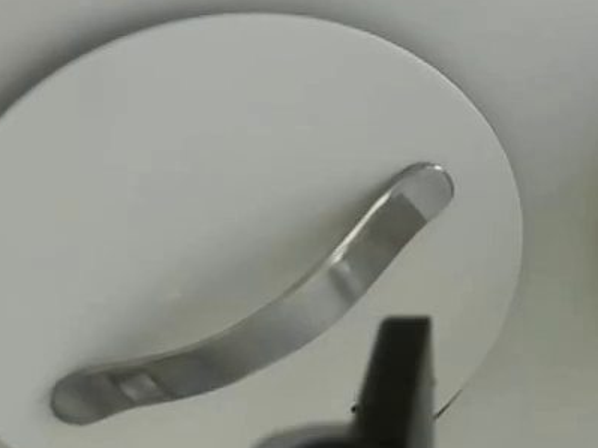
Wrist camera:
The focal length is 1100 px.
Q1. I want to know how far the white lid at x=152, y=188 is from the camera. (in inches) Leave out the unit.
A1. 14.9

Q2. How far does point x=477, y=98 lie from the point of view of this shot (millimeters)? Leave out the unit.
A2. 393

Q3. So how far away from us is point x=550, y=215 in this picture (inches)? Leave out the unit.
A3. 16.9

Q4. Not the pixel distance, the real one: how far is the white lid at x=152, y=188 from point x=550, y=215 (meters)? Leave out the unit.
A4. 0.154

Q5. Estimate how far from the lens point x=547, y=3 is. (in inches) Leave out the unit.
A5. 14.9

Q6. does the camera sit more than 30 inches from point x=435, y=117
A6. no

